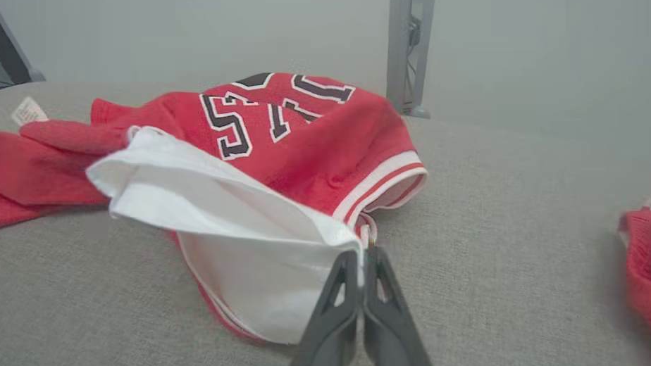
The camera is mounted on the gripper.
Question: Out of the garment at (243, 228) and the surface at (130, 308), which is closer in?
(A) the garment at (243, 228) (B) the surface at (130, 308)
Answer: (A)

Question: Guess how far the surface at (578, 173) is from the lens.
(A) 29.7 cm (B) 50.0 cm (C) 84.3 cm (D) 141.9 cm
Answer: (A)

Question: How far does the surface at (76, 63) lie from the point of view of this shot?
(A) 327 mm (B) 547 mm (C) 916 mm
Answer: (C)

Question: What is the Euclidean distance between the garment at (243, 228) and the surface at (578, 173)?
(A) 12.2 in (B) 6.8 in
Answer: (A)

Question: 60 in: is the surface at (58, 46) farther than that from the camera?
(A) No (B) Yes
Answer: (A)

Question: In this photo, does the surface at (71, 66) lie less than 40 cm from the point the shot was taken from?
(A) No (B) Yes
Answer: (A)

